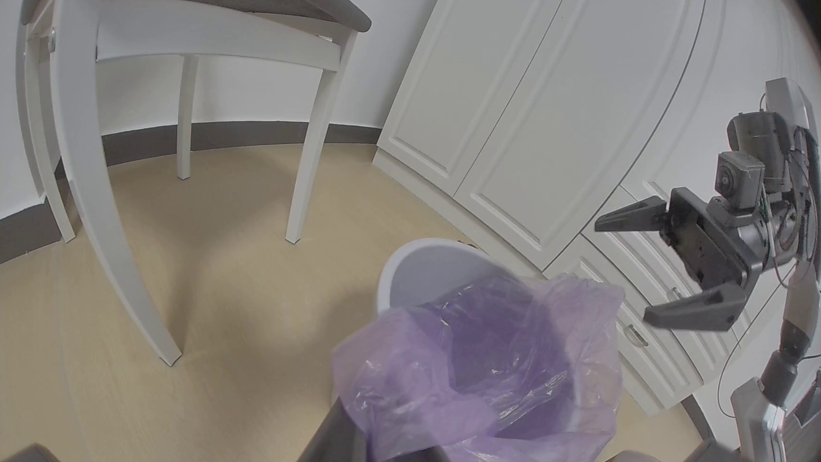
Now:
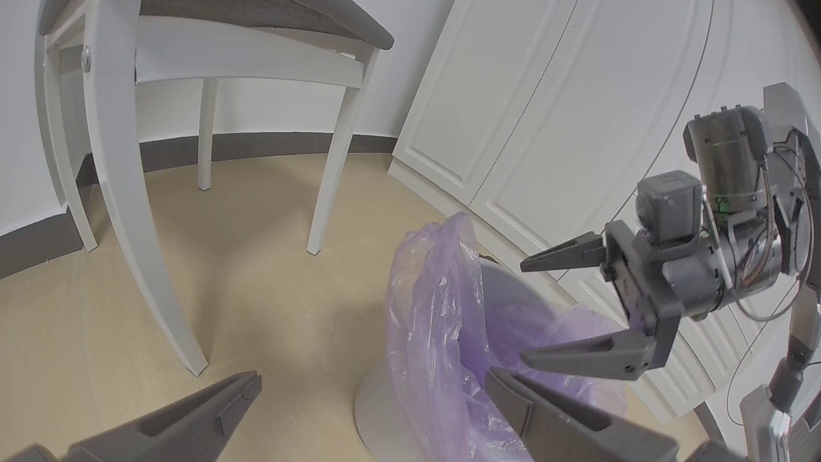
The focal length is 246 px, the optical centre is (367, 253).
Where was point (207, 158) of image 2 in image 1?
[187, 147]
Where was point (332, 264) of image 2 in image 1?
[312, 253]
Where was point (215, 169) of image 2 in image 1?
[195, 158]
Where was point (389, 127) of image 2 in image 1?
[374, 118]
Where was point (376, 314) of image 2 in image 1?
[356, 304]
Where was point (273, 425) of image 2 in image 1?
[248, 417]
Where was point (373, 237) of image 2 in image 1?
[354, 227]
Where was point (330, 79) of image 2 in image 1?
[304, 60]
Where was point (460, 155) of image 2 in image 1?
[444, 146]
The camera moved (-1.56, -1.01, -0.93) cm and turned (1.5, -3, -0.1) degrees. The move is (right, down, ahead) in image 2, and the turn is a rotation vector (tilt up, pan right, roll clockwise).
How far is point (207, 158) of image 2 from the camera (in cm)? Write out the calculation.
Same point in image 1: (187, 147)
Lens distortion: too large to triangulate
Depth by eye ≈ 53.5 cm
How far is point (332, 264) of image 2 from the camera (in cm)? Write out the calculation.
Same point in image 1: (312, 253)
Lens distortion: small
With the camera's turn undone = (312, 253) rotated by (-1.5, 3, 0.1) degrees = (325, 259)
Disparity in x = 325 - 332 = -7 px, too small to triangulate
Depth by eye ≈ 54.3 cm
